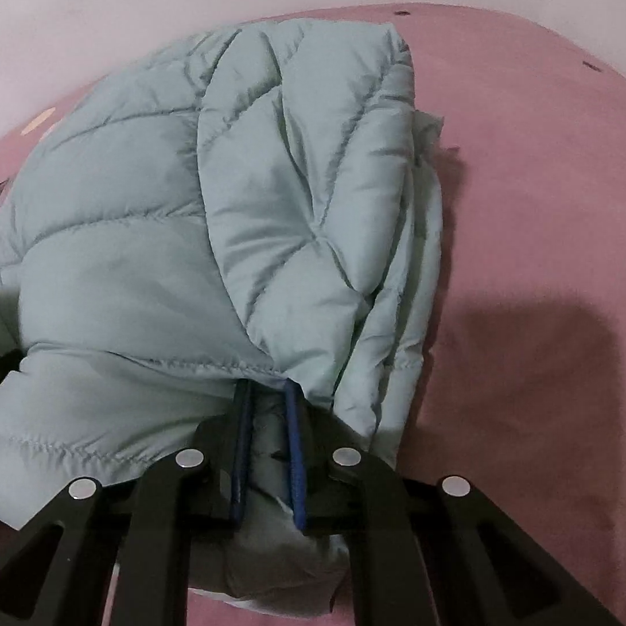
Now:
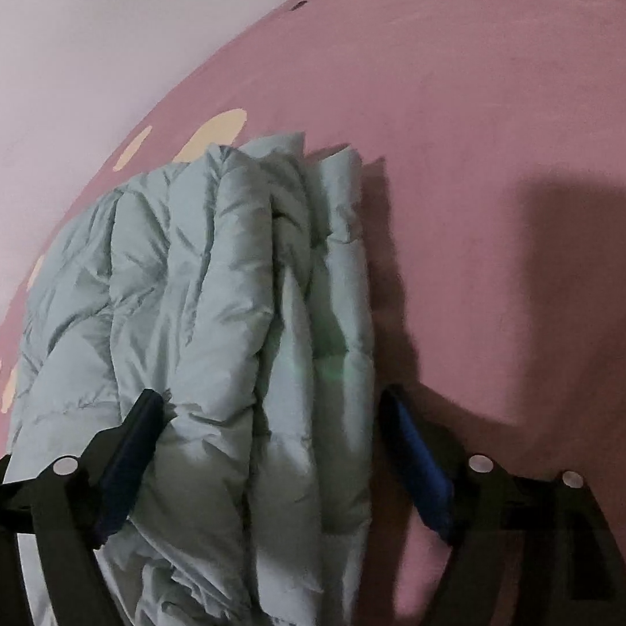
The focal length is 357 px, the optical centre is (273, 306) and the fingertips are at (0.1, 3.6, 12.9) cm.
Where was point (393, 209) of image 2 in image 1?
[459, 185]
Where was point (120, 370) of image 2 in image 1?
[211, 193]
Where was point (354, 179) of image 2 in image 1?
[433, 149]
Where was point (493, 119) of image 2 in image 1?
[544, 165]
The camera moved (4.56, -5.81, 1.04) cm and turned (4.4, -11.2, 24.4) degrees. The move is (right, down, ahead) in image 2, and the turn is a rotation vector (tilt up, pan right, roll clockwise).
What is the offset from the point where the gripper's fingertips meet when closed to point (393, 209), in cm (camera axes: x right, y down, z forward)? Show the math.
In image 1: (459, 185)
Lens distortion: too large to triangulate
Estimated depth ~ 15.0 cm
Right of the camera ~ 5.4 cm
Down from the camera ~ -4.4 cm
From the fingertips = (right, down, depth) - fingertips = (5.4, -4.4, 15.0) - (0.1, 3.6, 12.9) = (5.3, -8.0, 2.1) cm
Between the fingers? no
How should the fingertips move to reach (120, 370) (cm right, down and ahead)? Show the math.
In image 1: (211, 193)
Lens distortion: noticeable, but triangulation still works here
With the camera's turn undone = (211, 193) rotated by (-4.4, 11.2, -24.4) degrees = (246, 244)
Shift in x = 246 - 120 = 126 px
Pixels from centre = 246 - 273 = -27 px
Depth = (focal length * move right - pixels from centre * move ahead) / shift = (357 * 4.56 - (-27) * 1.04) / 126 = (1627.92 - (-28.08)) / 126 = 1656 / 126 = 13.1 cm
Right of the camera ~ -6.1 cm
Down from the camera ~ 2.6 cm
From the fingertips = (right, down, depth) - fingertips = (-6.1, 2.6, 13.1) - (0.1, 3.6, 12.9) = (-6.2, -1.0, 0.2) cm
Between the fingers? no
